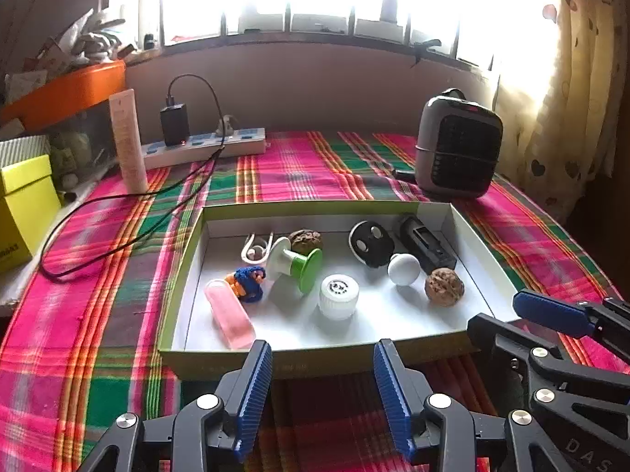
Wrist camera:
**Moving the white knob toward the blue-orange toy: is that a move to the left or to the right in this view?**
left

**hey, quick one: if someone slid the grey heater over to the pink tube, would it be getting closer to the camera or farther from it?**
closer

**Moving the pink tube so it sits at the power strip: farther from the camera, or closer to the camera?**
farther

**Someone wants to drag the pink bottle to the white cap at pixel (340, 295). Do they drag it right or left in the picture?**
right

